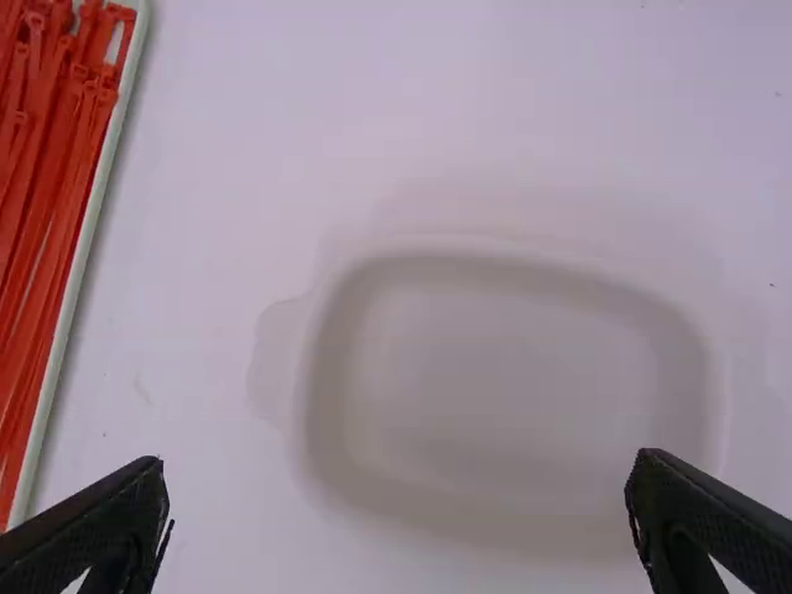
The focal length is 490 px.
### What forward distance along the tool axis separates the fingertips from the white dish located at <495, 373> (centimeters)? Just the number.
14.8

### What lateral offset do the fingertips have to make up to be aligned with the white dish located at <495, 373> (centimeters)?
right 5.1

